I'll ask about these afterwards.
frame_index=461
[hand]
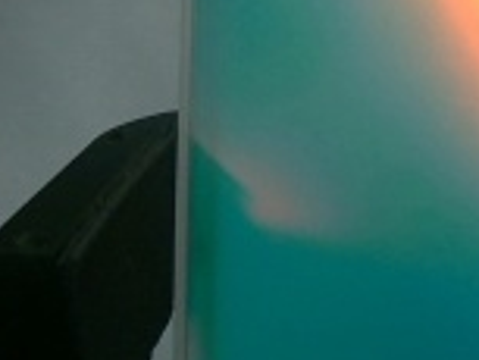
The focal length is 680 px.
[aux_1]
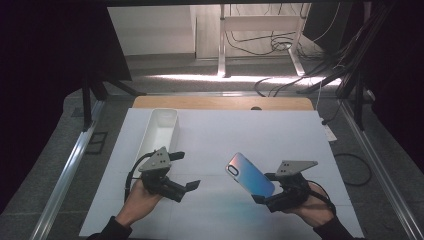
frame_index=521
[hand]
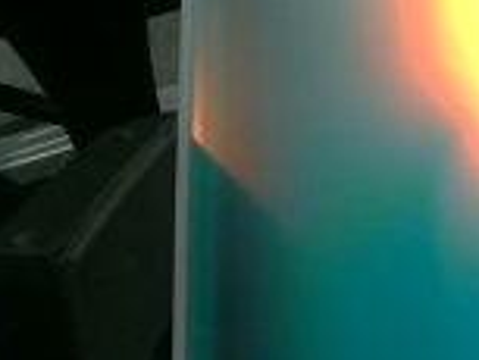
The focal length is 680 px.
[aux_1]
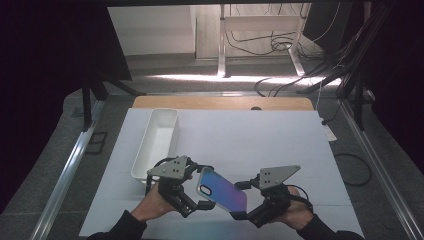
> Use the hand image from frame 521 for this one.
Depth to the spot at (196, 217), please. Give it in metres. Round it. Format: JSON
{"estimate_m": 0.08}
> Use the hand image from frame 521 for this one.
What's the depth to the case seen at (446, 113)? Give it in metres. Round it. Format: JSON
{"estimate_m": 0.08}
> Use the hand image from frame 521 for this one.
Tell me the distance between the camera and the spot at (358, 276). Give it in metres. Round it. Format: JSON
{"estimate_m": 0.08}
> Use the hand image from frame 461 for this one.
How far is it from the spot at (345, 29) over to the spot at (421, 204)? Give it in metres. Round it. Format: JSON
{"estimate_m": 0.02}
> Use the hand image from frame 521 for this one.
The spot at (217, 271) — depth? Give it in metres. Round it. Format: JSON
{"estimate_m": 0.08}
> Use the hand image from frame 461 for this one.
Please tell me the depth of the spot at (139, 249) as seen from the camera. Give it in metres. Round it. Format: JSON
{"estimate_m": 0.08}
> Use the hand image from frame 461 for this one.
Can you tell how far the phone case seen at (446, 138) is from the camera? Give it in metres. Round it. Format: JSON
{"estimate_m": 0.08}
